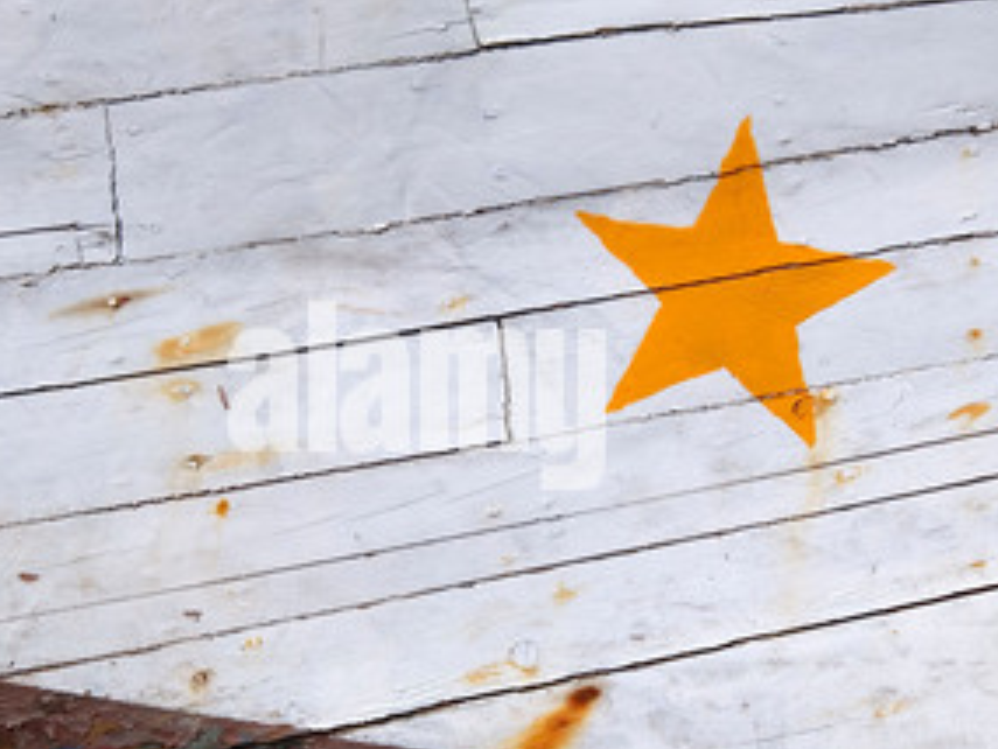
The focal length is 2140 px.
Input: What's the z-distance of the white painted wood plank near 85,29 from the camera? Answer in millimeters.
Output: 2034 mm
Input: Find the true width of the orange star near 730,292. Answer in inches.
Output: 12.1 in
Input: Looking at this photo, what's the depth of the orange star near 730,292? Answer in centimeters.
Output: 218.1 cm
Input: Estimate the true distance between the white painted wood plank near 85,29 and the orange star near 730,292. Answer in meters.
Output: 0.692 m
